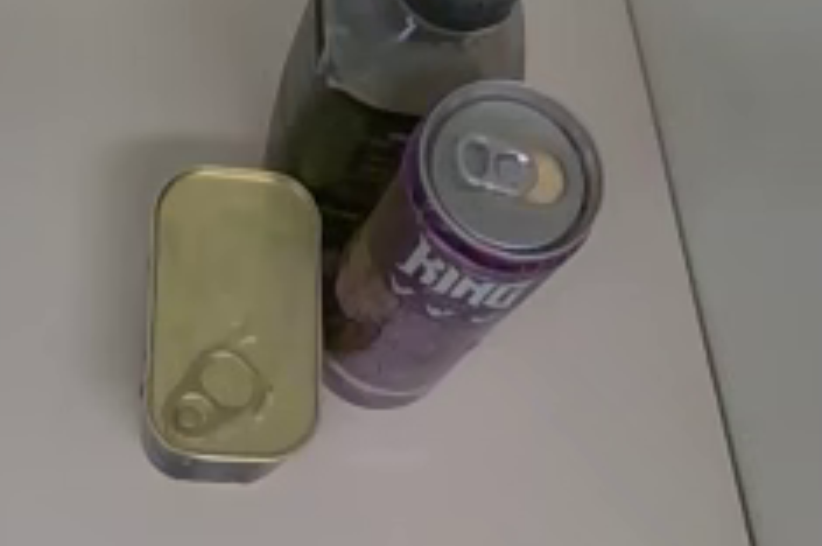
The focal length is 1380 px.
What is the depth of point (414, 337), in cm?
43.4
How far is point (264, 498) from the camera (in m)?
0.481
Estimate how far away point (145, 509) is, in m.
0.467
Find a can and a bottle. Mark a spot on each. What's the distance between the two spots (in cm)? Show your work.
Can: at (487, 208), depth ≈ 37.6 cm
Bottle: at (417, 5), depth ≈ 39.1 cm
Gap in the image plane ≈ 6.2 cm
Depth gap = 39.1 - 37.6 = 1.5 cm
Straight-line distance = √(gap in the image plane² + depth gap²) = √(6.2² + 1.5²) = 6.4 cm
